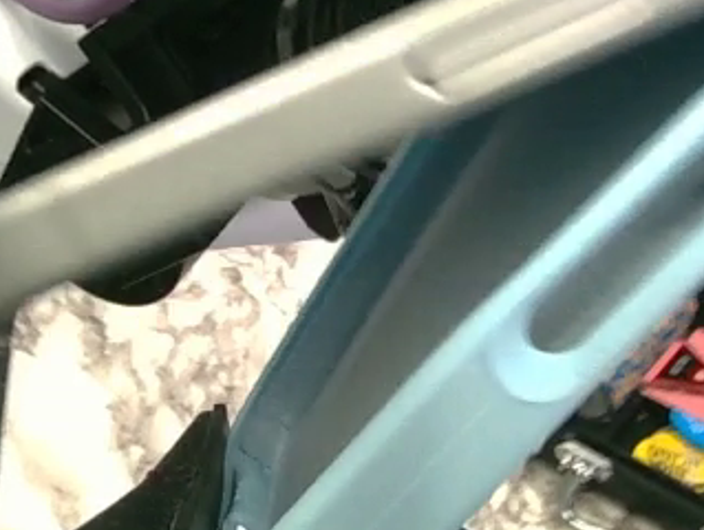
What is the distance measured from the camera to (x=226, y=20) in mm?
233

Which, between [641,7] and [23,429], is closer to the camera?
[641,7]

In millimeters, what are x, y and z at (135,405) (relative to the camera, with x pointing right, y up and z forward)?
(-153, -99, 603)

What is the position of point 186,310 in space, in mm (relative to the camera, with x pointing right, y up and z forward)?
(-133, -36, 688)

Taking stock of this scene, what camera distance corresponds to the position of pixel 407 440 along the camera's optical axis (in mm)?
72

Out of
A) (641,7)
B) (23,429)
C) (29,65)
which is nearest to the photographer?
(641,7)

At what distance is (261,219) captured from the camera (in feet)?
2.607

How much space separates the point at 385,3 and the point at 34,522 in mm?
105

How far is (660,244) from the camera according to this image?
7.0 centimetres

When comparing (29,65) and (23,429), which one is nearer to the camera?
(29,65)

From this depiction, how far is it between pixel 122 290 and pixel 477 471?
0.216 meters

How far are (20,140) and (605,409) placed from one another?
0.434 metres

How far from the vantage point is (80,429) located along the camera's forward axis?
0.581 meters

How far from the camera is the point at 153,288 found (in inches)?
10.60

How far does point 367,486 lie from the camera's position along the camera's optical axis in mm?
72

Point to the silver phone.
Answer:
[493, 34]

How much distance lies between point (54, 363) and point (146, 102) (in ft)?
1.439

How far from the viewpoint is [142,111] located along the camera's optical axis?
0.804 feet
